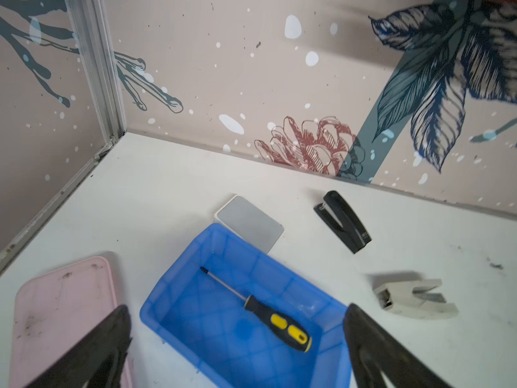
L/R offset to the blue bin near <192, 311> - Left 5.2 centimetres.
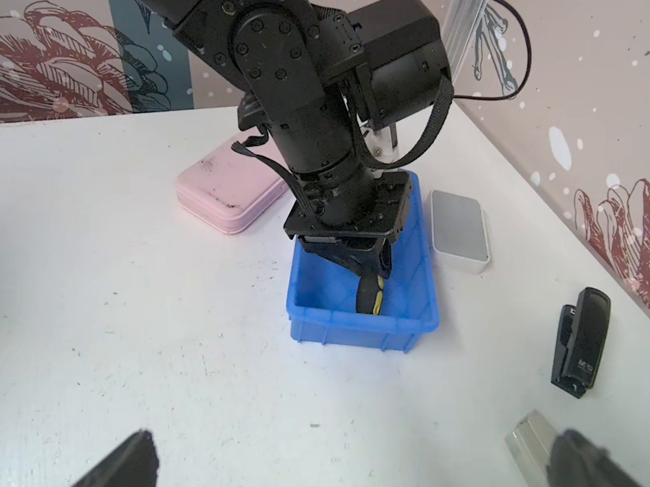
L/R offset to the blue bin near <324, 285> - Left 3.4 centimetres.
